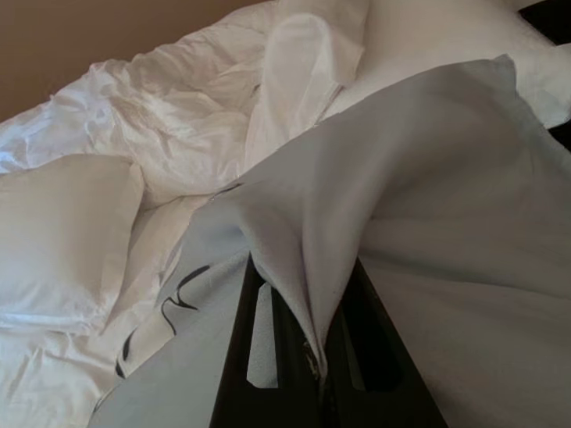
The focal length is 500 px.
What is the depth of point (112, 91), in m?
1.333
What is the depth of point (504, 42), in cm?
60.8
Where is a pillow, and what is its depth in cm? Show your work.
Location: (8, 245)
Endpoints: (4, 314), (20, 172)
Apparent span = √((20 - 4)² + (314 - 172)²) = 143 px
Physical span ≈ 32.5 cm
Depth = focal length · physical span / apparent span = 500 · 32.5 / 143 = 113.6 cm
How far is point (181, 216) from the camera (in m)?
1.122
